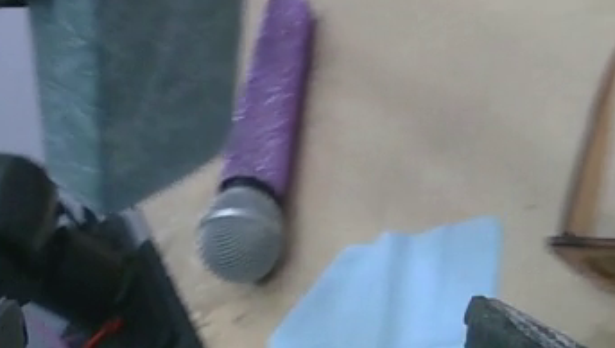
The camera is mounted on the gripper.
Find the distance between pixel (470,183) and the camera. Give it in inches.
15.3 inches
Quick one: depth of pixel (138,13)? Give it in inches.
8.6 inches
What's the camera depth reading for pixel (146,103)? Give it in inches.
9.4 inches
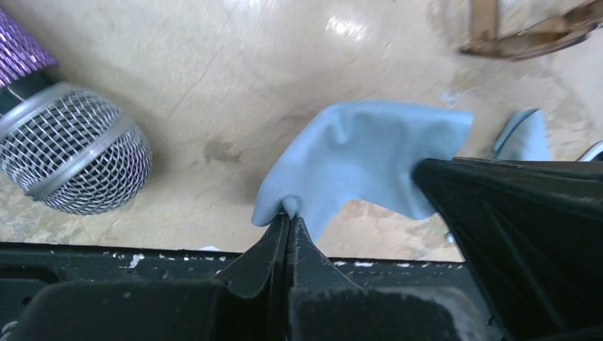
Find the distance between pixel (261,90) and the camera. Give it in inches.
6.7 inches
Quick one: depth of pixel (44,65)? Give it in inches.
4.4 inches
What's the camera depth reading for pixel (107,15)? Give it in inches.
5.3 inches
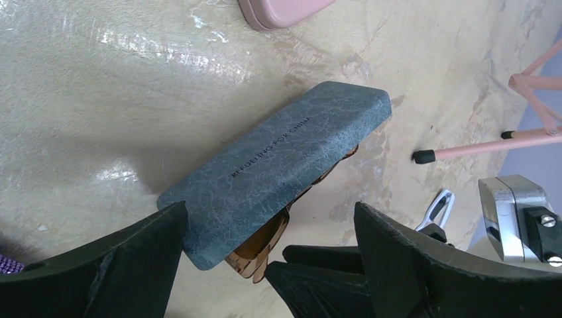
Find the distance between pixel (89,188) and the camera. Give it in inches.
6.8 inches
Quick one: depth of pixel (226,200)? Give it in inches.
6.0 inches
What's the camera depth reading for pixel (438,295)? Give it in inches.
2.7 inches
